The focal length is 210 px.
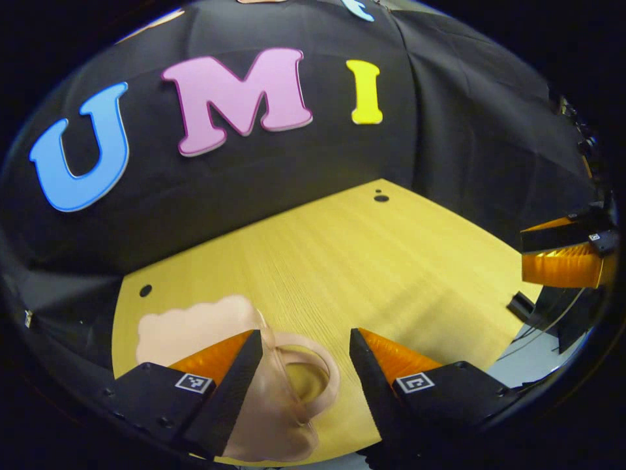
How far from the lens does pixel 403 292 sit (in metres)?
0.36

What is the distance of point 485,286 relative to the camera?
334mm

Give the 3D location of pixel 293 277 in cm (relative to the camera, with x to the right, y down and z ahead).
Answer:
(-3.9, 9.7, 42.2)

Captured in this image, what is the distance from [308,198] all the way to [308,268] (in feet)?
0.95

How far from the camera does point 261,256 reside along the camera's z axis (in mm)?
484

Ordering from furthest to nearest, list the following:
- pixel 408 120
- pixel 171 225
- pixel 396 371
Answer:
pixel 408 120 > pixel 171 225 > pixel 396 371

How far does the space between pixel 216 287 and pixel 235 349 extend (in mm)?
348

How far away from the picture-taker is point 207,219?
505mm

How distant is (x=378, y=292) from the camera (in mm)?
370

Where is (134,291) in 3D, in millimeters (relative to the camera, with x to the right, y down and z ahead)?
(-496, 174, 407)

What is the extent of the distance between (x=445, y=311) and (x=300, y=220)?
44.7 centimetres

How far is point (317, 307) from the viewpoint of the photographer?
0.36 meters

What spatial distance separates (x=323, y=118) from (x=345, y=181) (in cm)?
25.6

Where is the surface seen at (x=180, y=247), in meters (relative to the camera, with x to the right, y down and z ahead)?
(-0.368, 0.038, 0.503)

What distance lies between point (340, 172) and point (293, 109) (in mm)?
274

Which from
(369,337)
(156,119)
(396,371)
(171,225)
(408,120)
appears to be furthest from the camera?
(408,120)

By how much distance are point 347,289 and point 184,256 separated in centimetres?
44.3

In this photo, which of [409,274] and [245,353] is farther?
[409,274]

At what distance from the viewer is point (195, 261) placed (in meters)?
0.49

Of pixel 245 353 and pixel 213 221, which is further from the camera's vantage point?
pixel 213 221

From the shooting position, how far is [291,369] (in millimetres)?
242

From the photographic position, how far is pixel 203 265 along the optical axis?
473mm

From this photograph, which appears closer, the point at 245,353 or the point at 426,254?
the point at 245,353
